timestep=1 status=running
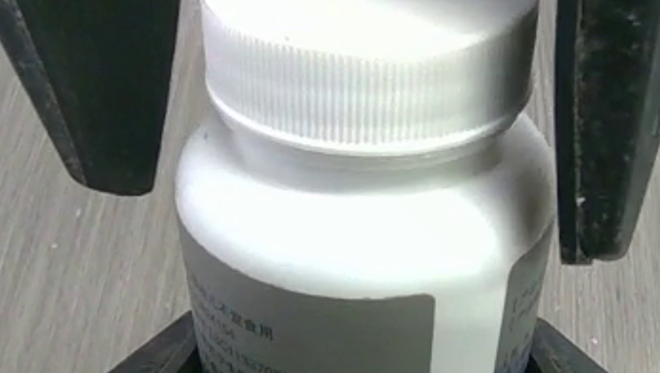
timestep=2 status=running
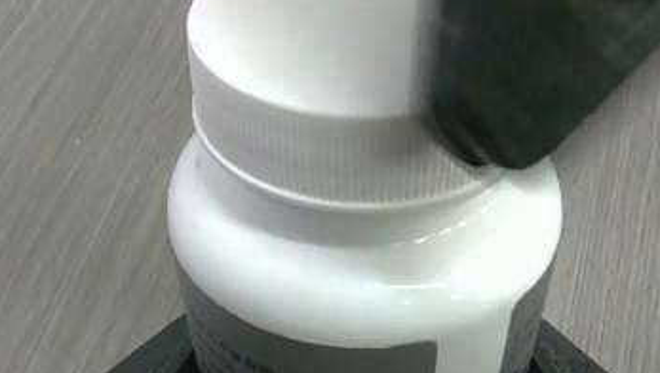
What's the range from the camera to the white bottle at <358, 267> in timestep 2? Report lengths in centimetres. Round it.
About 9 centimetres from the camera.
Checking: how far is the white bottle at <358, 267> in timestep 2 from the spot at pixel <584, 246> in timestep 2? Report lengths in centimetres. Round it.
About 33 centimetres apart.
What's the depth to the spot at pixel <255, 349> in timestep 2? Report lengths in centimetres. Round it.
That's 10 centimetres.
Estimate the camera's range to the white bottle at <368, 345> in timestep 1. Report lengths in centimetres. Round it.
It's about 9 centimetres away.
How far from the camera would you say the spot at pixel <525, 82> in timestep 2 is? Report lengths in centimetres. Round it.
Estimated at 6 centimetres.
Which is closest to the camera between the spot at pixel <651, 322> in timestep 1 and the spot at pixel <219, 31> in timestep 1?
I'd say the spot at pixel <219, 31> in timestep 1.
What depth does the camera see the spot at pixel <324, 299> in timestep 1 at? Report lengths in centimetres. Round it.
The spot at pixel <324, 299> in timestep 1 sits about 9 centimetres away.
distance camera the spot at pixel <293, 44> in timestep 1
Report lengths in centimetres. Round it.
Looks like 8 centimetres.
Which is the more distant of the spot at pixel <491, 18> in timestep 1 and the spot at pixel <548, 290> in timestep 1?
The spot at pixel <548, 290> in timestep 1 is deeper.
